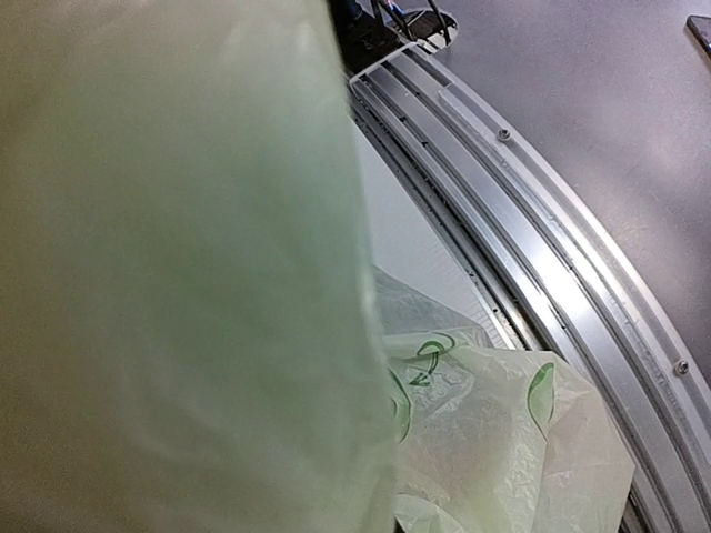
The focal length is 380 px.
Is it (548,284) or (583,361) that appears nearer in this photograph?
(583,361)

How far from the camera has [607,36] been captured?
0.296 meters

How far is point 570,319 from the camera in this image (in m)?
0.242

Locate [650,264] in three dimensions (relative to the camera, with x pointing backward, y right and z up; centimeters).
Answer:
(-22.7, 23.6, -0.3)

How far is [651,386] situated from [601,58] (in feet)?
1.043

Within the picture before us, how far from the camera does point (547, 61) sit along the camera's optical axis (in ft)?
1.026

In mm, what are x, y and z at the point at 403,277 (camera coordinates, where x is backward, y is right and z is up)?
(-311, 49, -14)

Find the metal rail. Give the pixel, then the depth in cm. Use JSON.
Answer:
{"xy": [533, 255], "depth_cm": 26.6}

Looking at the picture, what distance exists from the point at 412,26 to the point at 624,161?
286 mm

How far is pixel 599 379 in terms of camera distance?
0.721 feet

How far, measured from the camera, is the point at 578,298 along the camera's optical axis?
244mm

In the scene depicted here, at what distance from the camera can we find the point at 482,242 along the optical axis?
0.288 m

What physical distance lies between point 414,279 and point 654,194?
223 mm

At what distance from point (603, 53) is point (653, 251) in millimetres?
221

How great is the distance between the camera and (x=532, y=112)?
11.92 inches

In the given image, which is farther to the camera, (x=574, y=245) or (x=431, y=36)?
(x=431, y=36)

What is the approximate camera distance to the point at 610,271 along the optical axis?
9.38 inches

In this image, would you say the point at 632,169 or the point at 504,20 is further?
the point at 504,20
